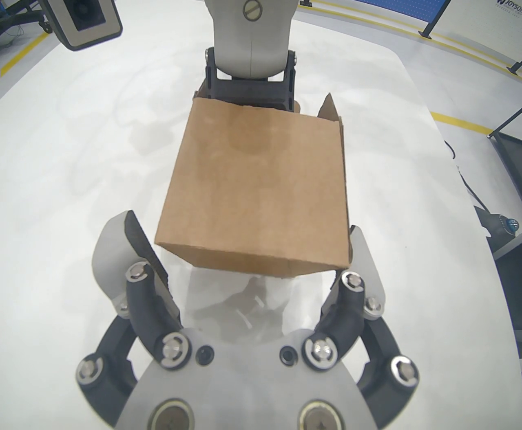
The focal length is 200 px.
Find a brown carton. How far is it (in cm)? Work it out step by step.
Location: (256, 199)
Endpoints: (168, 188), (344, 185)
Apparent size = √((344 - 168)² + (188 - 185)²) = 176 px
Actual size ≈ 8.4 cm
Distance from the camera = focal length · actual size / apparent size = 200 · 8.4 / 176 = 9.5 cm
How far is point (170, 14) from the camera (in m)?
0.33
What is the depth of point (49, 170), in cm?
16.8
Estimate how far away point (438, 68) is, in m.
1.68
